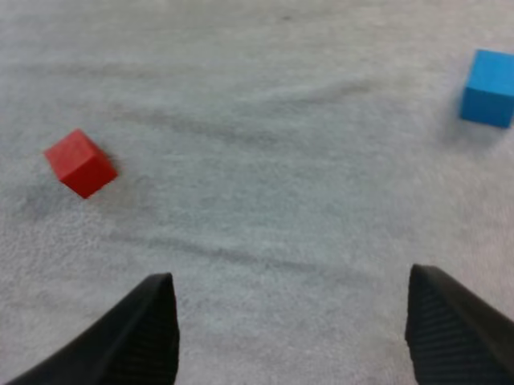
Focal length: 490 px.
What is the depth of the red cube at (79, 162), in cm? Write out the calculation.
Actual size ≈ 5.5 cm
Endpoints: (63, 139), (98, 189)
Size in the image = √((98 − 63)² + (189 − 139)²) = 61 px
Depth = focal length × actual size / size in the image = 490 × 5.5 / 61 = 44.2 cm
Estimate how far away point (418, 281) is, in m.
0.115
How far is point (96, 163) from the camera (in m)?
0.441
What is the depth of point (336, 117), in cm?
43.6
